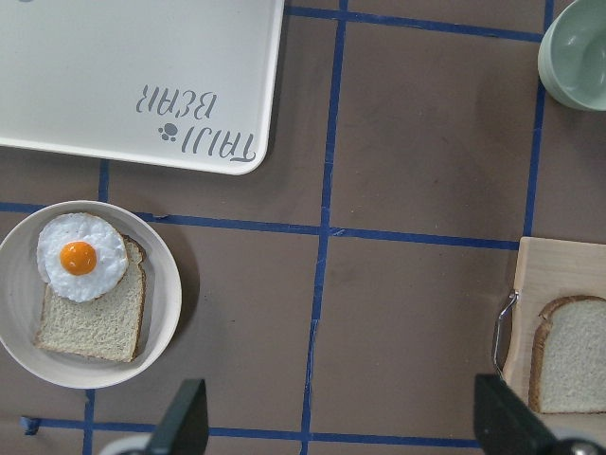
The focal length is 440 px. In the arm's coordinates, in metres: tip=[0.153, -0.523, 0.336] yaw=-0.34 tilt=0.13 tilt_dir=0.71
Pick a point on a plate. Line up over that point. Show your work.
Plate: at (22, 286)
Where the gripper would land: (297, 281)
Gap right in the picture: about -0.294 m
Gap up in the picture: about 0.005 m
Picture right, in the arm's axes = (cos(yaw), sin(yaw)) = (cos(-0.34), sin(-0.34)) = (0.943, -0.333)
Picture up, in the arm's axes = (-sin(yaw), cos(yaw)) = (0.333, 0.943)
Move = gap right * picture right + gap up * picture up = -0.294 * (0.943, -0.333) + 0.005 * (0.333, 0.943) = (-0.276, 0.103) m
Goal = tip + move = (0.153, -0.523) + (-0.276, 0.103) = (-0.123, -0.420) m
Distance to move = sqrt((-0.276)^2 + 0.103^2) = 0.295 m
Lined up before moving (within 0.02 m)? 0.295 >= 0.02, so no
